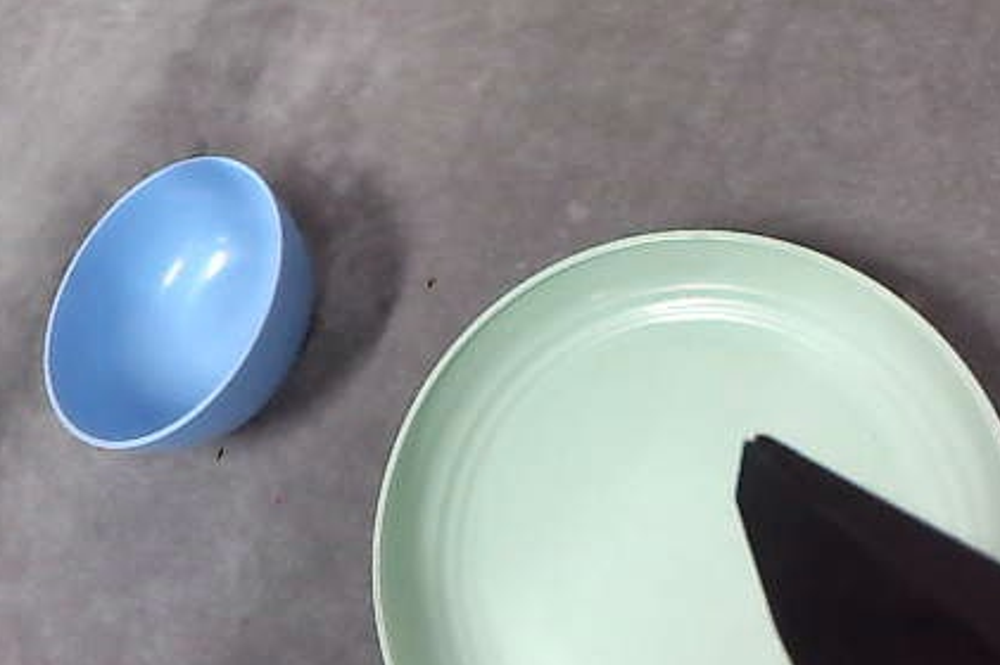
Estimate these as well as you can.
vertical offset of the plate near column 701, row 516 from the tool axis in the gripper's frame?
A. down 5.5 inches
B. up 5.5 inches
A.
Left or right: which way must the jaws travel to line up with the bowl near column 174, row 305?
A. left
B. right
A.
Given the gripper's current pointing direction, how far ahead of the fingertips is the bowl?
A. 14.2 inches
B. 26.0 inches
A.
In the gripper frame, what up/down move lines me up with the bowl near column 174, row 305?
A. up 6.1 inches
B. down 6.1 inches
B.
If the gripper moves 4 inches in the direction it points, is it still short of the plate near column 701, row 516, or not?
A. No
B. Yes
B.
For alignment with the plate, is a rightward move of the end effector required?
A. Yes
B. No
A.
